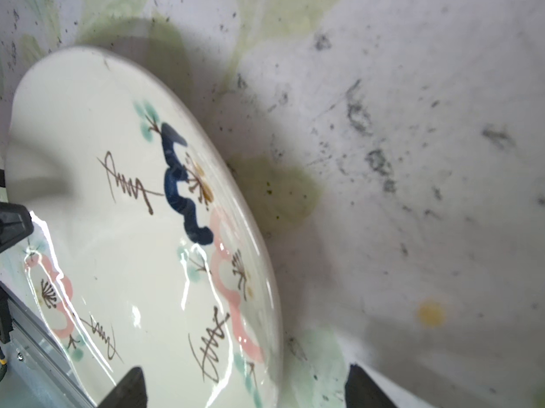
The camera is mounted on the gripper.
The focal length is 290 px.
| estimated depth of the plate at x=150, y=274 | 15 cm |
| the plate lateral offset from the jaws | left 5 cm |
